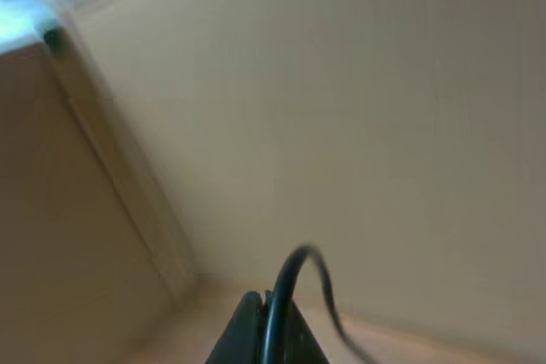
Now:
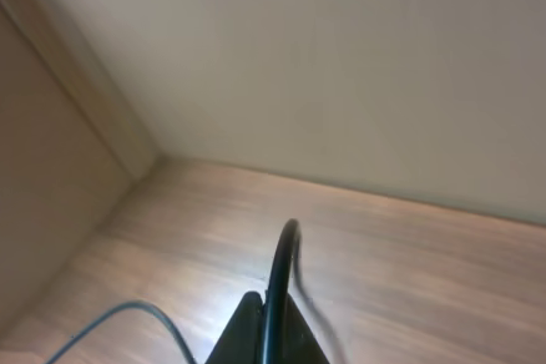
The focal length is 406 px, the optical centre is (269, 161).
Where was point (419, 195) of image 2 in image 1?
[457, 339]
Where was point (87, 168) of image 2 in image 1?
[133, 284]
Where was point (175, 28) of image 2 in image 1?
[232, 165]
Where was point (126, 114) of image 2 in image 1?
[175, 234]
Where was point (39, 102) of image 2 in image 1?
[103, 220]
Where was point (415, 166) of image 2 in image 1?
[452, 309]
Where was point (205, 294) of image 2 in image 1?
out of view
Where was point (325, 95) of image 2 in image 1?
[364, 234]
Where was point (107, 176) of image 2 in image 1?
[150, 292]
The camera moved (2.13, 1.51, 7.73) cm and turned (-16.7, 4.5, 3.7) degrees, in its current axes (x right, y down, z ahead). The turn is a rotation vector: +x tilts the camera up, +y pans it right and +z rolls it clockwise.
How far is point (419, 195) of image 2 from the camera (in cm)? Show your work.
Same point in image 1: (457, 339)
Lens distortion: small
Without the rotation = (457, 339) rotated by (16.7, -4.5, -3.7) degrees = (414, 197)
Parallax in x = 414 − 419 = -5 px, too small to triangulate
Depth ≈ 75.6 cm
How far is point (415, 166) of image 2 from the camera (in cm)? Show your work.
Same point in image 1: (452, 309)
Lens distortion: small
Without the rotation = (452, 309) rotated by (16.7, -4.5, -3.7) degrees = (411, 172)
Parallax in y = 172 − 166 = 6 px, too small to triangulate
Depth ≈ 70.9 cm
